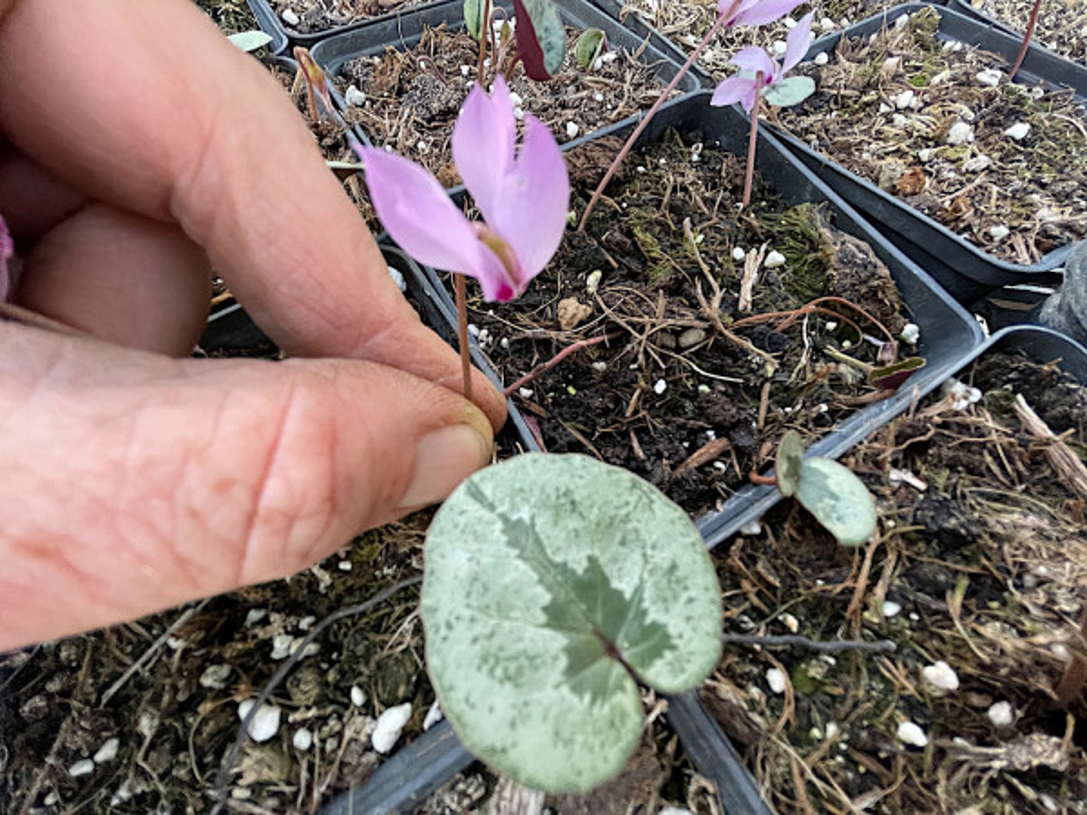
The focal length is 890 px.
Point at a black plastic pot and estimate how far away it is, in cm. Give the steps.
Position in the image: (904, 270)
Edges: (703, 96), (888, 417)
Size in the image = √((888 - 703)² + (417 - 96)²) = 370 px
Real size ≈ 7.0 cm
Depth = focal length × real size / size in the image = 890 × 7.0 / 370 = 16.8 cm
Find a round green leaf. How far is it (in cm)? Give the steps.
Position in the image: (564, 613)
Edges: (542, 786), (582, 457)
Size in the image = √((582 - 542)² + (786 - 457)²) = 331 px
Real size ≈ 3.8 cm
Depth = focal length × real size / size in the image = 890 × 3.8 / 331 = 10.2 cm
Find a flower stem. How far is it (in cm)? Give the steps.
Position in the image: (653, 111)
Edges: (578, 230), (738, 0)
Size in the image = √((738 - 578)² + (230 - 0)²) = 280 px
Real size ≈ 5.4 cm
Depth = focal length × real size / size in the image = 890 × 5.4 / 280 = 17.2 cm
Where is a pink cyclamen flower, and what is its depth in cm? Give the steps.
Position in the image: (495, 191)
Edges: (374, 205), (569, 192)
Size in the image = √((569 - 374)² + (205 - 192)²) = 195 px
Real size ≈ 2.2 cm
Depth = focal length × real size / size in the image = 890 × 2.2 / 195 = 10.0 cm
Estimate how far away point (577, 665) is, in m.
0.10
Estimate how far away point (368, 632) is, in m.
0.14
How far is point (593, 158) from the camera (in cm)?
18.8
